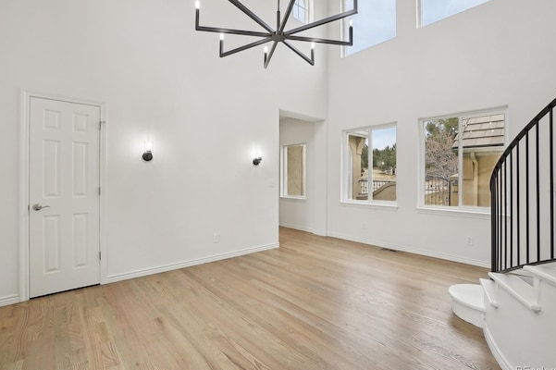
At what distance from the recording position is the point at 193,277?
3674mm

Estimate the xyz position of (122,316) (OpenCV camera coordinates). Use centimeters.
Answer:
(-150, 127, 266)

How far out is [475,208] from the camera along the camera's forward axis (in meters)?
4.33

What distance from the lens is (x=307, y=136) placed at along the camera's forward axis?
672cm

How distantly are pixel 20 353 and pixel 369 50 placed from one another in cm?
646

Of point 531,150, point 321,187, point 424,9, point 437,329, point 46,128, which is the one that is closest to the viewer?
point 437,329

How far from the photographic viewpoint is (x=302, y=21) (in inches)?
233

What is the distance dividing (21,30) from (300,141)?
17.2 feet

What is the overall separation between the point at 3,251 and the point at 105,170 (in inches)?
49.4

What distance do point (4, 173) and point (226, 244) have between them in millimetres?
2851

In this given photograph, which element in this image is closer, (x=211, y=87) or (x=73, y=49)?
(x=73, y=49)

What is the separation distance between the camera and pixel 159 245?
12.7 ft

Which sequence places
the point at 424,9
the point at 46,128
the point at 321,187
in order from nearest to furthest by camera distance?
the point at 46,128
the point at 424,9
the point at 321,187

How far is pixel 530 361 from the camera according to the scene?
165 centimetres

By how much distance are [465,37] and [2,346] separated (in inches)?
262

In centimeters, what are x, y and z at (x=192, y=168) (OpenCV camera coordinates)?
(-129, -25, 415)

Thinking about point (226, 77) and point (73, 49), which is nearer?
point (73, 49)

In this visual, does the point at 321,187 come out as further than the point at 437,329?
Yes

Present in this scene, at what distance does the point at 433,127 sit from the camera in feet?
15.7

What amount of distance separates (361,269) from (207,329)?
7.93 ft

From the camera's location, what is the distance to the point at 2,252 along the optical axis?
113 inches

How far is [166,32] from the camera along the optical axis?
3867mm

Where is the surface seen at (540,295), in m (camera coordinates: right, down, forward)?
(1.56, 0.66, 1.63)
